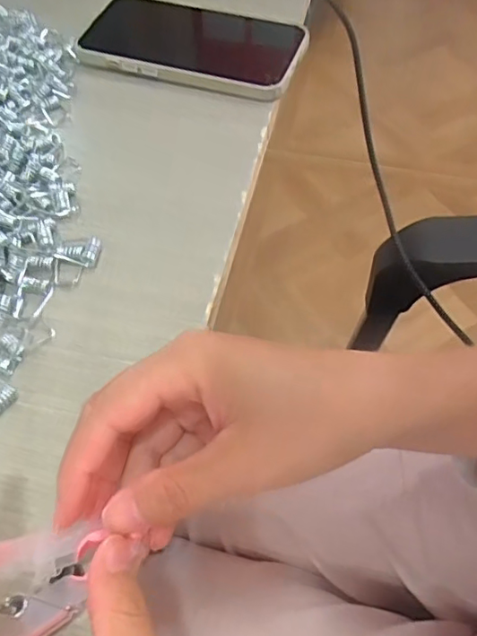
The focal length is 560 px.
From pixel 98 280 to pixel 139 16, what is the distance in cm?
23.8

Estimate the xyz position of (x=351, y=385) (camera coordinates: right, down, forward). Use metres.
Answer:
(0.040, 0.024, 0.197)

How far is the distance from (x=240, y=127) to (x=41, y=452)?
0.723 ft

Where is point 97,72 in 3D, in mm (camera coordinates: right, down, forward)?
(-95, -164, 375)

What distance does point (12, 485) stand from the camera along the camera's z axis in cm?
22.8

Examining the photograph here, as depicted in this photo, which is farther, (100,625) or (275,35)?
(275,35)

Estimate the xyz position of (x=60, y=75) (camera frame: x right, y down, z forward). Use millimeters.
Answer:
(-117, -159, 367)

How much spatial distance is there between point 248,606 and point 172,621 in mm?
35

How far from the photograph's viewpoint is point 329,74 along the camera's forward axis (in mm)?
1526

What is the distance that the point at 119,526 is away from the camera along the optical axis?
0.616ft

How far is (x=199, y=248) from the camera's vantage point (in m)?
0.293

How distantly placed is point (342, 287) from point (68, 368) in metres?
0.975

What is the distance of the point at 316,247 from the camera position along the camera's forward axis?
1228mm

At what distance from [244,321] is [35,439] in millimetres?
828

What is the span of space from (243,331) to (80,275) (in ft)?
2.553

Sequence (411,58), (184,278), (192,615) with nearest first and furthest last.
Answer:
(192,615), (184,278), (411,58)

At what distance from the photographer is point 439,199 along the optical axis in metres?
1.266

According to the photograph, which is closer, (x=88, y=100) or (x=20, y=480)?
(x=20, y=480)

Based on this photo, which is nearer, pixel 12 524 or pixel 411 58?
pixel 12 524

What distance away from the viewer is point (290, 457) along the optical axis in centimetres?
18.7

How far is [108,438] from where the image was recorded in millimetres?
187

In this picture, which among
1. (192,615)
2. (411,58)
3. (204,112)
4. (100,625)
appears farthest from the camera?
(411,58)

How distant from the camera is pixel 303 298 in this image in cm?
114.4
